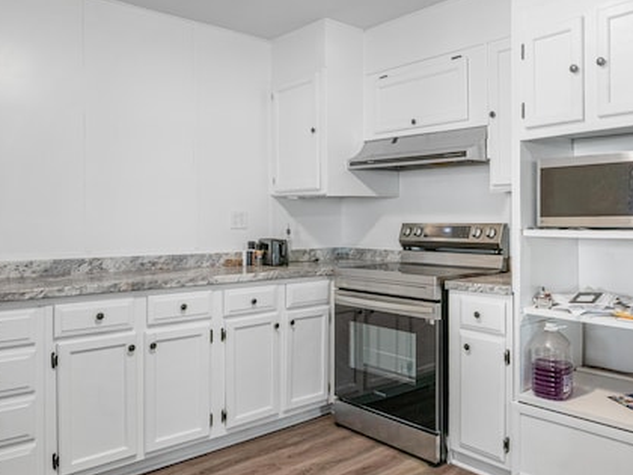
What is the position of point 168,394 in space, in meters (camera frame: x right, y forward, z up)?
(-0.74, 2.94, -0.79)

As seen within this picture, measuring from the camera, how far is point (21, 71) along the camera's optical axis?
3.09 m

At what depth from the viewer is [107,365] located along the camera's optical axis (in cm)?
275

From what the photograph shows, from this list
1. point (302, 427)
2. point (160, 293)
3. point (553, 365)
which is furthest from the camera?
point (302, 427)

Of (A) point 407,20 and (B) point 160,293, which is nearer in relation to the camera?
(B) point 160,293

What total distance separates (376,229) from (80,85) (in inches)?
80.6

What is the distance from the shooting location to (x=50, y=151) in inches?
125

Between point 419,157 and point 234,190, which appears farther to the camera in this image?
point 234,190

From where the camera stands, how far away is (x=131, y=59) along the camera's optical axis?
343 centimetres

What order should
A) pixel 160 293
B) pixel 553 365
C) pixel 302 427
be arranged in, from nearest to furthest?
pixel 553 365
pixel 160 293
pixel 302 427

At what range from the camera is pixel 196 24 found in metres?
3.66

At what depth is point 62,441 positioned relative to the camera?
8.63 ft

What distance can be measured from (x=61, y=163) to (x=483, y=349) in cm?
243

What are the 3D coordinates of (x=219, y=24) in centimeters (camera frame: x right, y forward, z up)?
(-62, 371, 138)

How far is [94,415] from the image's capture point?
8.91ft

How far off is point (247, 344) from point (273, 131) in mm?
1540

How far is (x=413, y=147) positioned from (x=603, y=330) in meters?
1.45

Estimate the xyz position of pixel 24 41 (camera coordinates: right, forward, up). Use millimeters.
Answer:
(-1510, 3093, 1026)

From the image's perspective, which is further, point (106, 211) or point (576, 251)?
point (106, 211)

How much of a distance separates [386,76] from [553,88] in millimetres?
1457

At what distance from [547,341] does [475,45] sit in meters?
1.65

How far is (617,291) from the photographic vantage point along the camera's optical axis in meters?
2.52

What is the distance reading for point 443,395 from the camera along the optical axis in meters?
2.77
